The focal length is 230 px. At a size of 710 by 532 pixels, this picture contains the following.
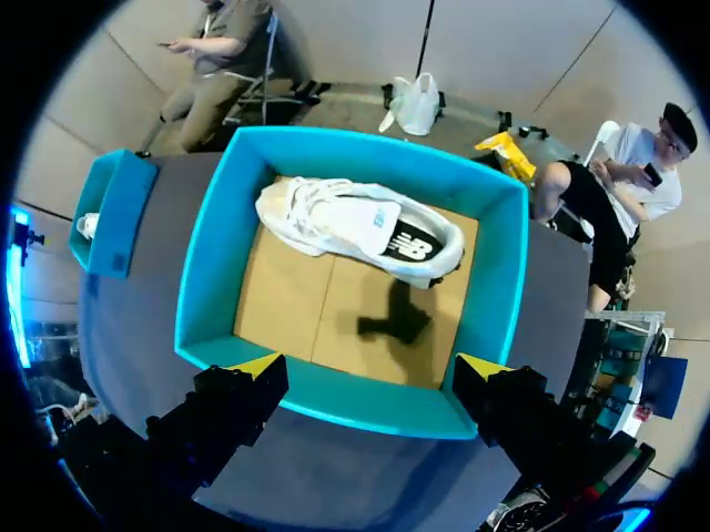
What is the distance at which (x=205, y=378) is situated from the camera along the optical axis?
0.067 meters

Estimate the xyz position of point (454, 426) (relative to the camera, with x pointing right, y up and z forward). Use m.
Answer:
(0.095, -0.174, 0.211)

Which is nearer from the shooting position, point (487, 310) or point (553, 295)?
point (487, 310)

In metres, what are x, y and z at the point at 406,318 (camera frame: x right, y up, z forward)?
(0.053, -0.069, 0.340)

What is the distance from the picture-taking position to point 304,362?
0.328 metres

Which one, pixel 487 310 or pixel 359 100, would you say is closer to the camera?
pixel 487 310

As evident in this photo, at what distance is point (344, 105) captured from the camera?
4.093 feet

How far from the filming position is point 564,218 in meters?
1.061

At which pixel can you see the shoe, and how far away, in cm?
(361, 227), 25.3 cm

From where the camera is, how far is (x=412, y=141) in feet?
3.991

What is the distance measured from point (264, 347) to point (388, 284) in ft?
0.731

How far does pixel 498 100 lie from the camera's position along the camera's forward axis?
103.2cm

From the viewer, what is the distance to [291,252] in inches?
13.76

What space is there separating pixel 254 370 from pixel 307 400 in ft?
0.540

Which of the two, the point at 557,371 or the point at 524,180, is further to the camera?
the point at 524,180

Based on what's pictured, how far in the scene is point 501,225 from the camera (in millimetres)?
268

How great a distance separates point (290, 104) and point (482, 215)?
5.185 feet

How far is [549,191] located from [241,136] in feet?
3.170
